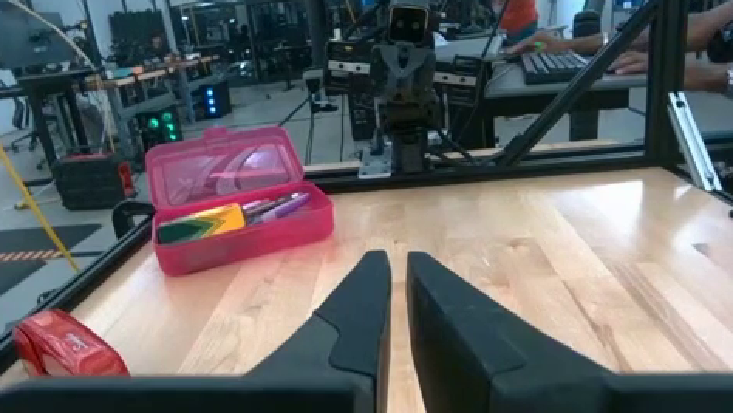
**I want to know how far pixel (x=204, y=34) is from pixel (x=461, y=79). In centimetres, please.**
Approx. 472 cm.

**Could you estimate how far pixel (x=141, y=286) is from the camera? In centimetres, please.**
Approx. 54 cm.

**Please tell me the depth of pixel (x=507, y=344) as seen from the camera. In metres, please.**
Approx. 0.07 m.

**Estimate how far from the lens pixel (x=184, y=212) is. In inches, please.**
Approx. 26 in.

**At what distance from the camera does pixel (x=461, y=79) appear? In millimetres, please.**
Approx. 582 mm.

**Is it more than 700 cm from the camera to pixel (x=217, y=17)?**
No.

